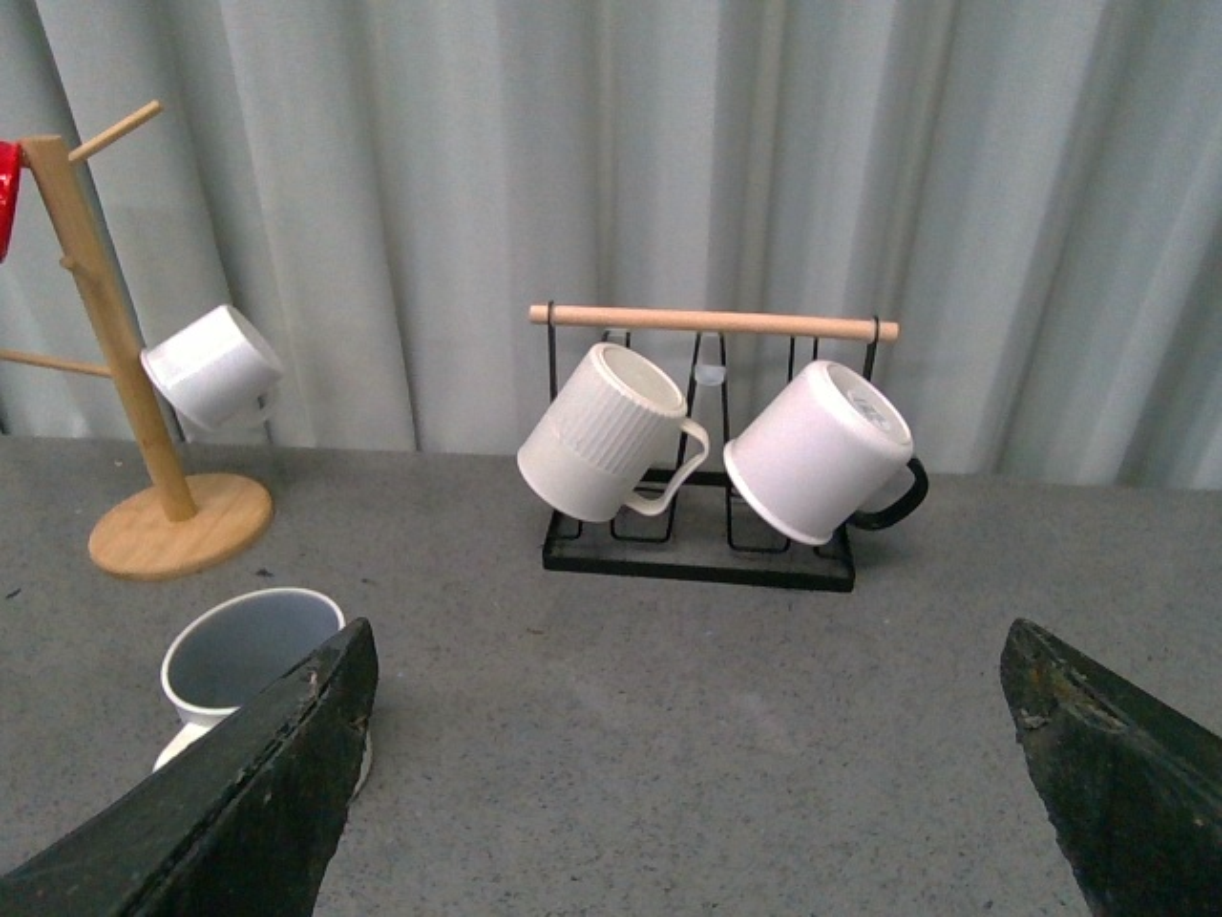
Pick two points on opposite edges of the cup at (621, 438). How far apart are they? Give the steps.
Physical size ≈ 11.4 cm
Edge pixels: (565, 513), (667, 377)
Size in pixels = √((667 - 565)² + (513 - 377)²) = 170 px
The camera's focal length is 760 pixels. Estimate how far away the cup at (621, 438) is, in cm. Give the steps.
Depth = focal length × physical size / size in pixels = 760 × 11.4 / 170 = 51.0 cm
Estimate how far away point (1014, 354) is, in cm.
63.2
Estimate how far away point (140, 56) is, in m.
0.54
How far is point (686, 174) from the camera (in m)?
0.57
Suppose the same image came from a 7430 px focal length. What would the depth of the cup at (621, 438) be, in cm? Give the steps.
Depth = focal length × physical size / size in pixels = 7430 × 11.4 / 170 = 498.2 cm
